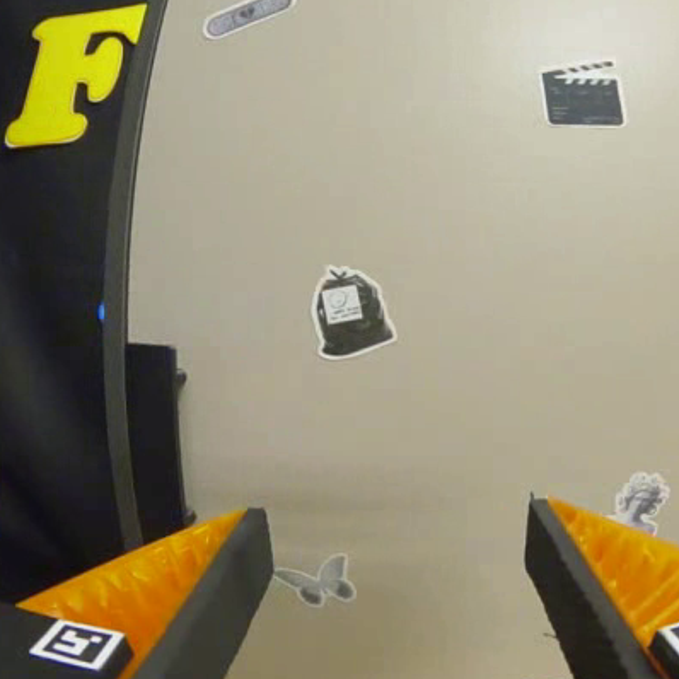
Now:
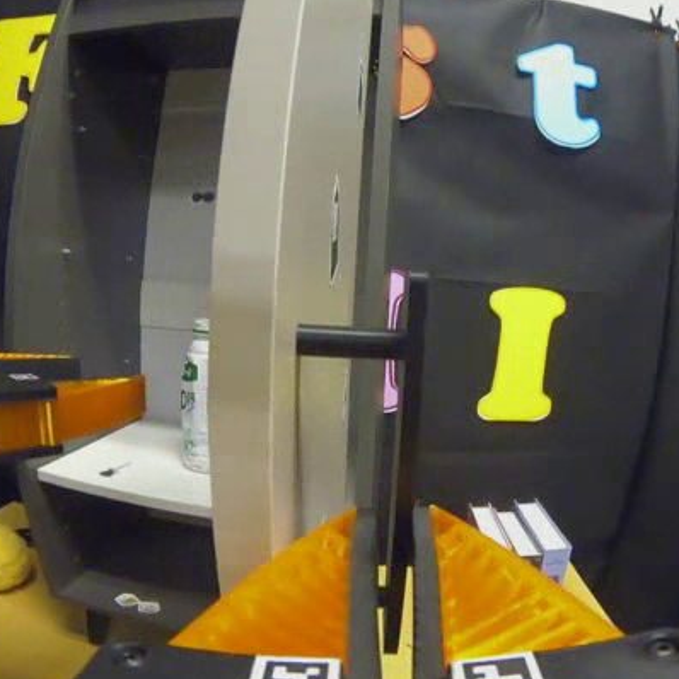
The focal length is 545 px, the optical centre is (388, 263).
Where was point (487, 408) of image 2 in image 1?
hidden
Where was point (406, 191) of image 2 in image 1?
hidden
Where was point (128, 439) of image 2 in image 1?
hidden
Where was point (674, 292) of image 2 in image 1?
out of view
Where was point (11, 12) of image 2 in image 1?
[57, 10]
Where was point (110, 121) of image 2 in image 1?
hidden
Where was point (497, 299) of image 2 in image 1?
out of view
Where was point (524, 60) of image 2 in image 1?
hidden
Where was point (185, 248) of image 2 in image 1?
hidden
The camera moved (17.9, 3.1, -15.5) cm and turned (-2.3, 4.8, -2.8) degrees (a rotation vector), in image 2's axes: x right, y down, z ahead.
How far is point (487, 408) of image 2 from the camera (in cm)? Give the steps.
Same point in image 1: hidden, so can't triangulate
Estimated depth: about 88.9 cm
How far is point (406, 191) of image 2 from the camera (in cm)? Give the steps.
Same point in image 1: hidden, so can't triangulate
Estimated depth: about 90.5 cm
